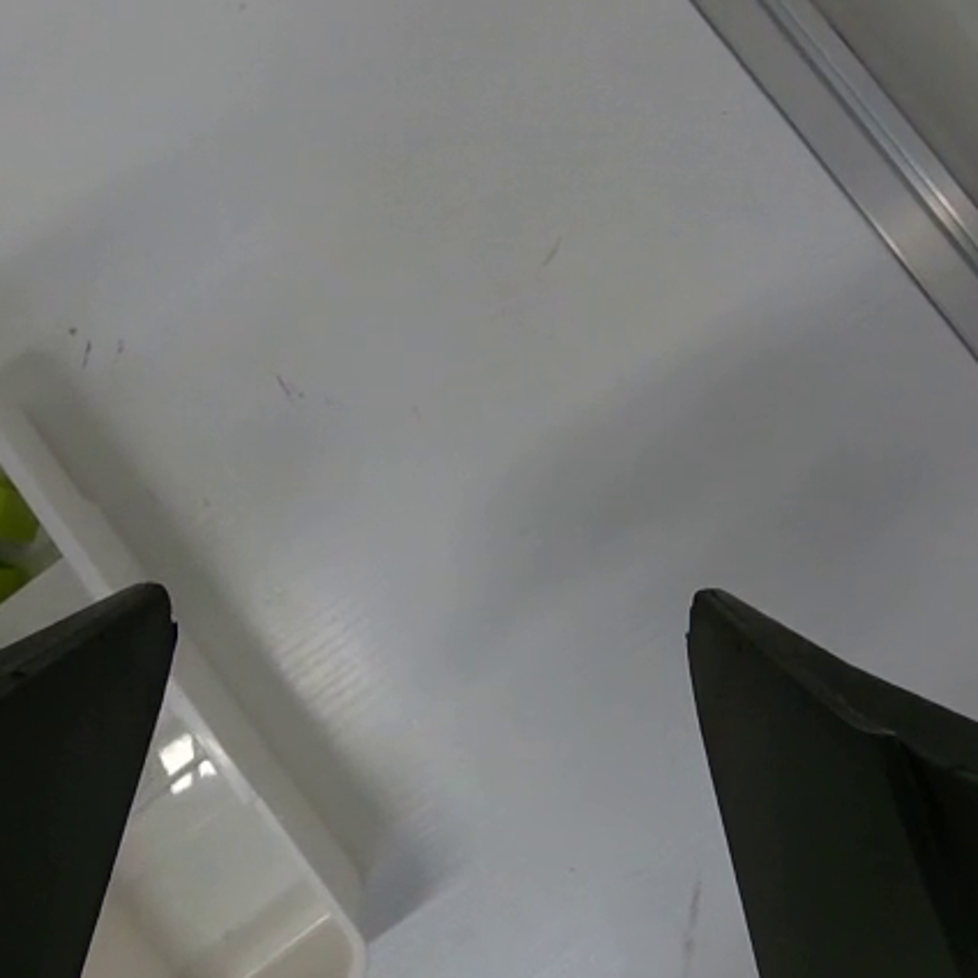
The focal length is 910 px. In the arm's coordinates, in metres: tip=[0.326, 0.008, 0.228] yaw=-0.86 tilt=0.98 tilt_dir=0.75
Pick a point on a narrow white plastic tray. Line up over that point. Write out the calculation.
Narrow white plastic tray: at (227, 939)
Going straight down, the gripper lands at: (486, 597)
Error right in the image ~ -0.101 m
Error up in the image ~ -0.133 m
Image right, in the arm's axes = (cos(yaw), sin(yaw)) = (cos(-0.86), sin(-0.86)) = (0.652, -0.758)
Image up, in the arm's axes = (-sin(yaw), cos(yaw)) = (0.758, 0.652)
Move = error right * image right + error up * image up = -0.101 * (0.652, -0.758) + (-0.133) * (0.758, 0.652) = (-0.167, -0.010) m
Target = tip + move = (0.326, 0.008) + (-0.167, -0.010) = (0.159, -0.002) m
Length of the move = sqrt((-0.167)**2 + (-0.010)**2) = 0.167 m
Lined up before moving (within 0.02 m)? 0.167 >= 0.02, so no
